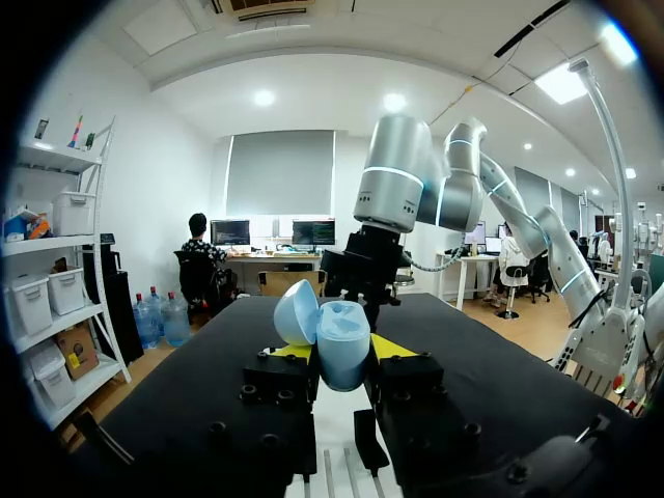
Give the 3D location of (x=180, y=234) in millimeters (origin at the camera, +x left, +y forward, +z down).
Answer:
(1977, 2119, -224)

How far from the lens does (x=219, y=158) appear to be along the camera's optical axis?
108.15 inches

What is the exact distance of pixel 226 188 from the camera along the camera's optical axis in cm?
279.1

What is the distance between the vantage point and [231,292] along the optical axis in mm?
2236

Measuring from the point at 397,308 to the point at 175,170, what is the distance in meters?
2.738

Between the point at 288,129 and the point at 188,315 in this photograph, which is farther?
the point at 288,129

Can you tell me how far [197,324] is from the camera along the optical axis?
6.079ft

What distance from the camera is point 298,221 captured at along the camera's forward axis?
268.5cm

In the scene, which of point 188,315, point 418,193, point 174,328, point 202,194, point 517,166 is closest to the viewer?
point 418,193

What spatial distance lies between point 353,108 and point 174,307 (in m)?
2.810

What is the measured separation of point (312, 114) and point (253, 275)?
2.273 meters

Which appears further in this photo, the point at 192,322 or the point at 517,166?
the point at 517,166

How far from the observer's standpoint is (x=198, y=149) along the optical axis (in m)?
2.290

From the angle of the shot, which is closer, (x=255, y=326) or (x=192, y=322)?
(x=255, y=326)

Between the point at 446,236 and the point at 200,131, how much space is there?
3792 mm

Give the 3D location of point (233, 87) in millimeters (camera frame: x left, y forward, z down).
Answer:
(1127, 1568, -1721)

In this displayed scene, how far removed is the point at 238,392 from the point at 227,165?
131.71 inches

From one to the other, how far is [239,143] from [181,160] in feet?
3.411

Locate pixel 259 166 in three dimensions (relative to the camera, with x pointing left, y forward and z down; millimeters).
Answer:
(1185, 2804, -1246)

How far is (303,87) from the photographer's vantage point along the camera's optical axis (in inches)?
70.11

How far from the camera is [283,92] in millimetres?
1834

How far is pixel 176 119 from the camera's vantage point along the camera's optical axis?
1.664 metres

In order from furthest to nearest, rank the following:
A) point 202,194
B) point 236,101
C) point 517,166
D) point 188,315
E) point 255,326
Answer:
point 517,166
point 202,194
point 236,101
point 188,315
point 255,326
